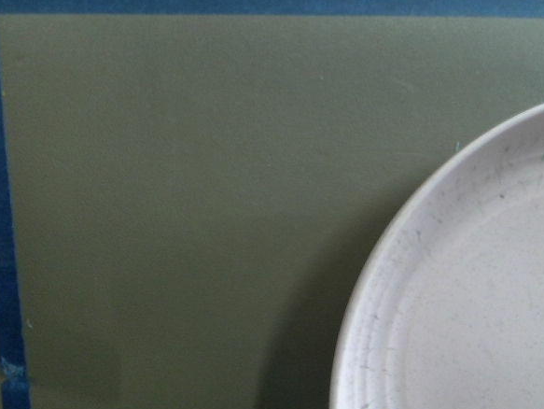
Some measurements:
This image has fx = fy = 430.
[request] Tell me the distance from the camera to pixel (229,274). Give it in inches.
[reply] 6.6 in
[request] Is distance camera to pixel (415,39) smaller than 4 in? Answer yes or no.
[reply] no
[request] how far away is pixel (76,363) from the camera in this shot
Give it in inches.
[reply] 6.3 in
[request] Where along the depth axis is pixel (307,329), counting from the camera? Give it in inches.
[reply] 6.8 in
[request] What's the depth of pixel (104,150) in this frame? Give it in inches.
[reply] 6.2 in
